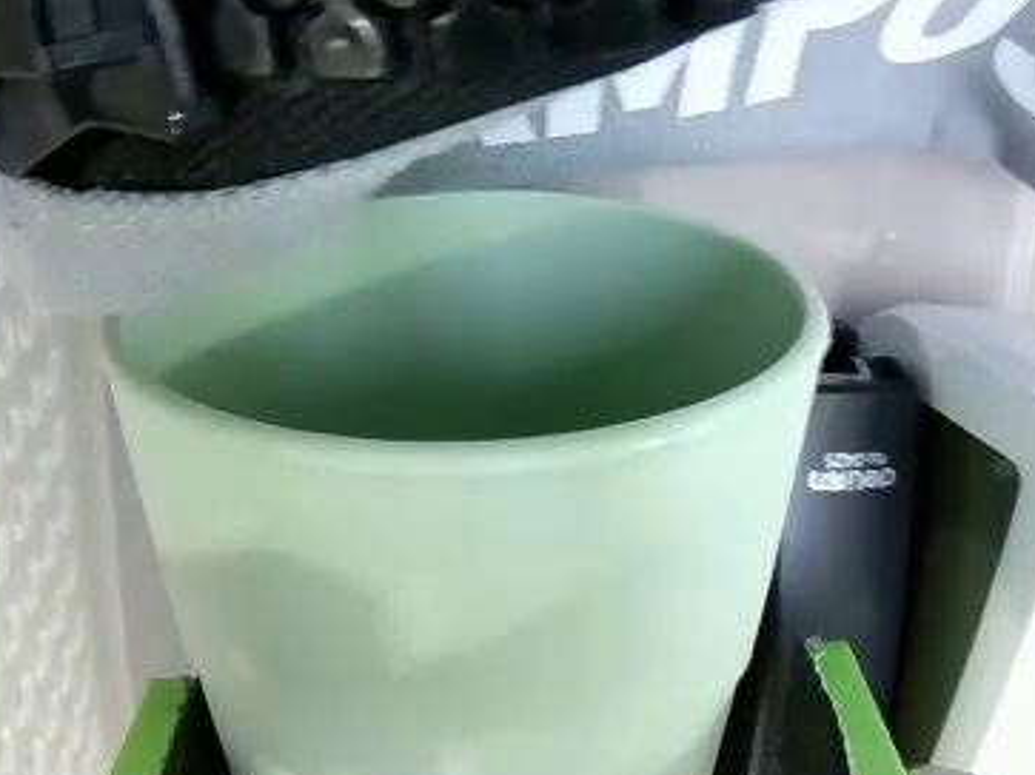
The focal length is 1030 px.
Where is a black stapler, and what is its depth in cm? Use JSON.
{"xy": [873, 537], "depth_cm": 16.1}
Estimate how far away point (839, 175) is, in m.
0.181
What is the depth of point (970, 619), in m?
0.153
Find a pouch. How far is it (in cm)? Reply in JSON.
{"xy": [990, 35], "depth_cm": 14.1}
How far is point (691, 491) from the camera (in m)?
0.090
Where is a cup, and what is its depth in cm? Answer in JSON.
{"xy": [477, 537], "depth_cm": 8.7}
